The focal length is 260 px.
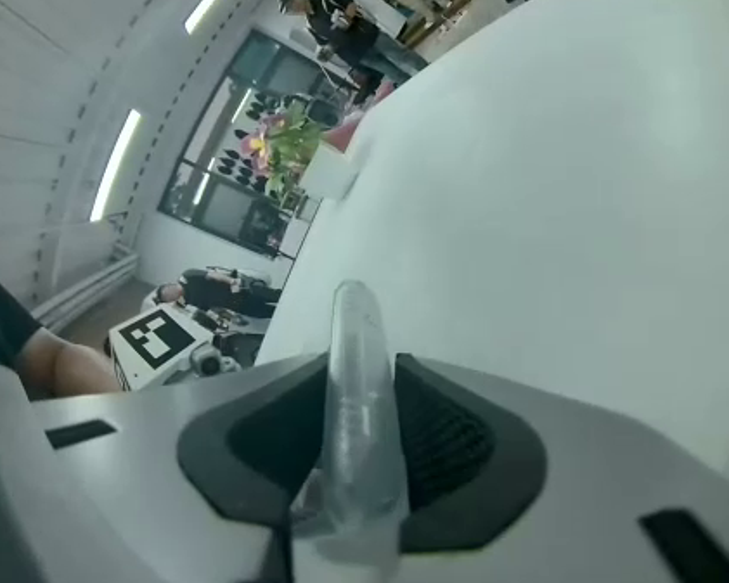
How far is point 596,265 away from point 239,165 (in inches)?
179.88

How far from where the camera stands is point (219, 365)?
0.225 metres

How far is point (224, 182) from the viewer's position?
364.1 centimetres

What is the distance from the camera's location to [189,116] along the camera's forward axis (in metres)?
2.984

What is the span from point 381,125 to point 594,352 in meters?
0.363

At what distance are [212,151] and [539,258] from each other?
4.658m

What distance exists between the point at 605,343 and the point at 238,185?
455.4cm

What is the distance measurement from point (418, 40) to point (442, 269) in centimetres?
447.8

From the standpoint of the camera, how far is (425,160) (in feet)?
0.637

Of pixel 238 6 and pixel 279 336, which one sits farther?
pixel 238 6

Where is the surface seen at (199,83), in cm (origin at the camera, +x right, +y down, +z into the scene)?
(-258.7, -297.5, 276.7)

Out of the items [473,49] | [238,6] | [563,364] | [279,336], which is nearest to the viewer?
[563,364]

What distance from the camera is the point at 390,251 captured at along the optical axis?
0.206 m

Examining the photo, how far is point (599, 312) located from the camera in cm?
7.2

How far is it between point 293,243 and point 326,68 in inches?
121.83

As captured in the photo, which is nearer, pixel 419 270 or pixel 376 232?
pixel 419 270

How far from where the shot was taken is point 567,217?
0.284ft

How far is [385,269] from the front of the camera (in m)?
0.206

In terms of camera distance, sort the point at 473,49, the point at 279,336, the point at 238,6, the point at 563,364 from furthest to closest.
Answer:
1. the point at 238,6
2. the point at 279,336
3. the point at 473,49
4. the point at 563,364

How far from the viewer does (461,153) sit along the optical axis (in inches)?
6.06

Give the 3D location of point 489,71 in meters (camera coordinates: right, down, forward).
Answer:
(0.097, -0.162, 0.140)

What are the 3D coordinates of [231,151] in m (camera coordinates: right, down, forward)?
(-2.176, -2.133, 3.501)

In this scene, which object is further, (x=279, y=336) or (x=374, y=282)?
(x=279, y=336)
